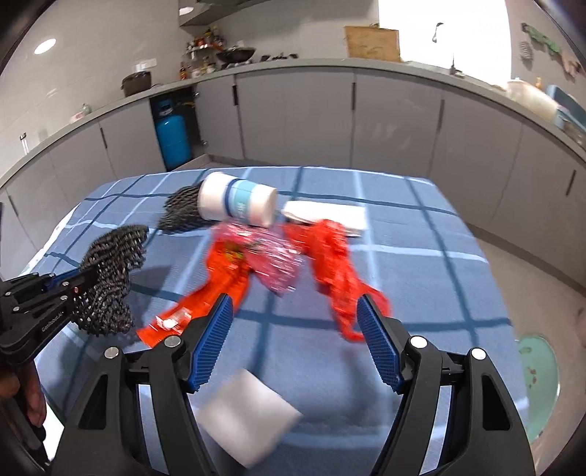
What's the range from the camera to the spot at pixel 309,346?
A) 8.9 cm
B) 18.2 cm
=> B
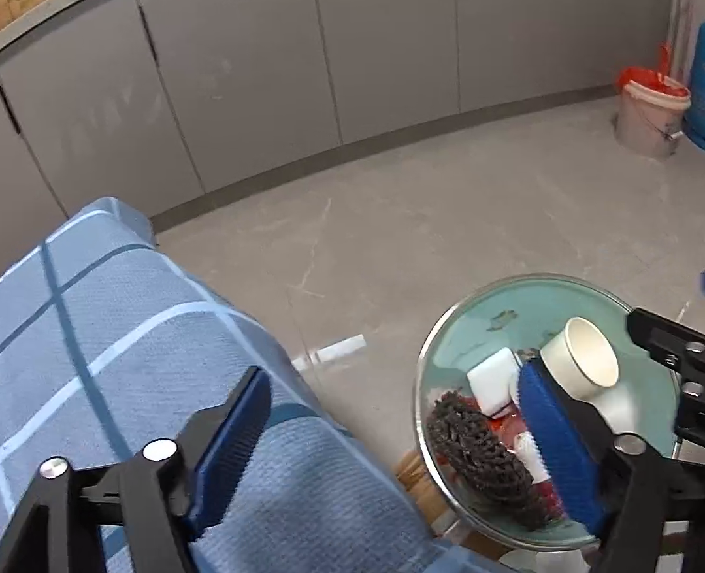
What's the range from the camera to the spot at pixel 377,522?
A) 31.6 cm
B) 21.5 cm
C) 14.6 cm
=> C
